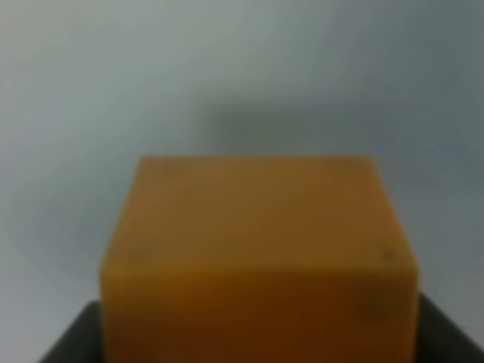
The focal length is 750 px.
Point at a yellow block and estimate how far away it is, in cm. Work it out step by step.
Pixel: (260, 276)
Endpoints: (102, 302), (417, 302)
Size in the image = 417 - 102 = 315 px
Actual size ~ 4.3 cm
Depth = focal length * actual size / size in the image = 750 * 4.3 / 315 = 10.2 cm
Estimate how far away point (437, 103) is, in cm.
17.0
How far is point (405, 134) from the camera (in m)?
0.172
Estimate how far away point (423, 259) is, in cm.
18.7
